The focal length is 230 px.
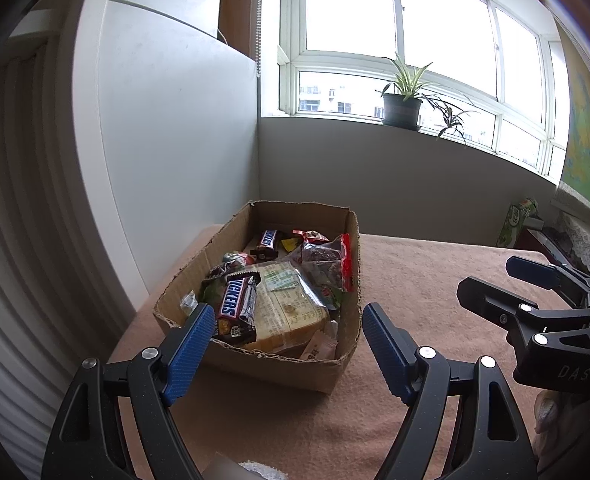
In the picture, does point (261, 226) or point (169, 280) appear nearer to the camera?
point (169, 280)

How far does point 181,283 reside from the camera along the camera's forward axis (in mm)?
204

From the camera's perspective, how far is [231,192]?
559 millimetres

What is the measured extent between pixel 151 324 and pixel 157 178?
19.1cm

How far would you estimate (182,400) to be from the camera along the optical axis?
14.8cm

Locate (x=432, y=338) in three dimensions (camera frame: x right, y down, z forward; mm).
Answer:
(155, 109, 209)

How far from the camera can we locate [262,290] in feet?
0.723

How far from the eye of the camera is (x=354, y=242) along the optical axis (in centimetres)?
27.6

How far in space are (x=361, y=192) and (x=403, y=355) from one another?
76.8 cm

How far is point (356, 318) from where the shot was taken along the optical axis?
172mm

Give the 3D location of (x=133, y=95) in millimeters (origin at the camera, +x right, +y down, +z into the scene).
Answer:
(-187, -171, 183)

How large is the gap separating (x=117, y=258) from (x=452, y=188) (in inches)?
38.37

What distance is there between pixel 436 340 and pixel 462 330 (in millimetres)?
49

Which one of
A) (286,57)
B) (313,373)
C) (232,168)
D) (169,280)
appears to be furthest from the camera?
(286,57)

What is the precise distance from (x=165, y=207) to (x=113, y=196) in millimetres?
108

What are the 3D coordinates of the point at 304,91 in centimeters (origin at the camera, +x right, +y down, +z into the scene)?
(6.8, -96.1, 127.8)

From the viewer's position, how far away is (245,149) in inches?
24.51

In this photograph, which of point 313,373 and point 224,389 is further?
point 224,389

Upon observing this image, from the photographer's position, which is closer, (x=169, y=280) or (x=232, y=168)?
(x=169, y=280)

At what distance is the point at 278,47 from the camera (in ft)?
2.621

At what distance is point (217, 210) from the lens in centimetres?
48.1

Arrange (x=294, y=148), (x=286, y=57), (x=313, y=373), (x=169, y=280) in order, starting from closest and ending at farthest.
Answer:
(x=313, y=373)
(x=169, y=280)
(x=294, y=148)
(x=286, y=57)

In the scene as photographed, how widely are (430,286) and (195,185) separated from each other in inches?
16.36
